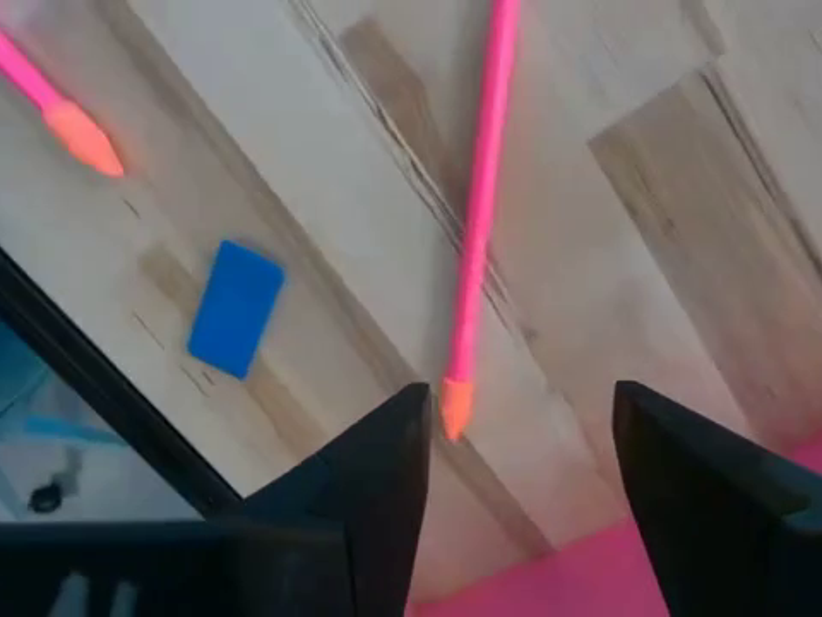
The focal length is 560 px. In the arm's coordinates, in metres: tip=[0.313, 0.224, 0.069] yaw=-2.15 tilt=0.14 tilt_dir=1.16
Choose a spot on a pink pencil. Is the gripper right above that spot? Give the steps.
Pink pencil: at (482, 213)
Going straight down, the gripper lands at: (544, 281)
Offset right in the picture ≈ -0.019 m
Offset up in the picture ≈ 0.022 m
Picture right, in the arm's axes = (cos(yaw), sin(yaw)) = (cos(-2.15), sin(-2.15)) = (-0.547, -0.837)
Picture up, in the arm's axes = (-sin(yaw), cos(yaw)) = (0.837, -0.547)
Move = offset right × picture right + offset up × picture up = -0.019 × (-0.547, -0.837) + 0.022 × (0.837, -0.547) = (0.029, 0.004) m
New position = tip + move = (0.313, 0.224) + (0.029, 0.004) = (0.342, 0.228) m
Distance to move = √(0.029² + 0.004²) = 0.029 m
Lined up (within 0.02 m)? 0.029 ≥ 0.02, so no
